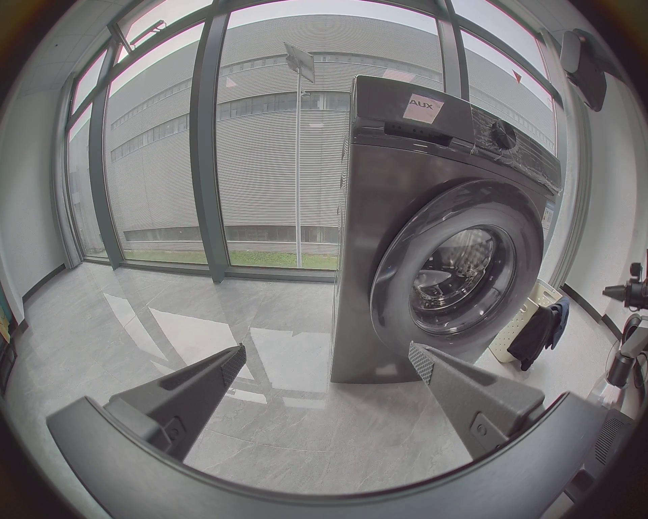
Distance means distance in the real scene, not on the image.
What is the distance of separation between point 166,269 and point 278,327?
1211mm

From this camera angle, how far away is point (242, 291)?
104.9 centimetres

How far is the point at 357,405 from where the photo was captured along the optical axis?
1.603 ft

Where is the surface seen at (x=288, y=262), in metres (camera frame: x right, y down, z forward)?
(-0.245, 0.018, 1.209)

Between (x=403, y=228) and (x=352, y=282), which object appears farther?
(x=352, y=282)

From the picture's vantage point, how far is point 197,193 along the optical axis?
2.824 feet

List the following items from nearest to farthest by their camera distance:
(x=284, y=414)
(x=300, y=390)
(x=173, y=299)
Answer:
(x=284, y=414)
(x=300, y=390)
(x=173, y=299)

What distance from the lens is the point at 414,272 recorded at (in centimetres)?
32.1

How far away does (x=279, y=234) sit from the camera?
1.122 m

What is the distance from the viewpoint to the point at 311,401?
0.500 metres

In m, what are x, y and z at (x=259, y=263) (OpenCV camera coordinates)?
(-0.463, 0.029, 1.223)

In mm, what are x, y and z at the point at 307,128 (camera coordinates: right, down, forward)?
(-88, -721, 832)

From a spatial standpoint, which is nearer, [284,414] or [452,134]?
[452,134]

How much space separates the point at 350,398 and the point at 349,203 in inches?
24.66

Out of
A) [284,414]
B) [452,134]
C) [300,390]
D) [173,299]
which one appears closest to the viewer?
[452,134]

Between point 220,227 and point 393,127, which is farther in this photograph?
point 220,227

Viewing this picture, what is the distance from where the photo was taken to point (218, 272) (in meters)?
1.103

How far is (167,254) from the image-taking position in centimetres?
118.7

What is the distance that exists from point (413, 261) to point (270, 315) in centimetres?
78.5

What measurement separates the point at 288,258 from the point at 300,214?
32.7 cm

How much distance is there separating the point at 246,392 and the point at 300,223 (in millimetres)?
919

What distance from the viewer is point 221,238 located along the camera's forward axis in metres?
1.110

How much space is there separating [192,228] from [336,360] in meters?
1.271
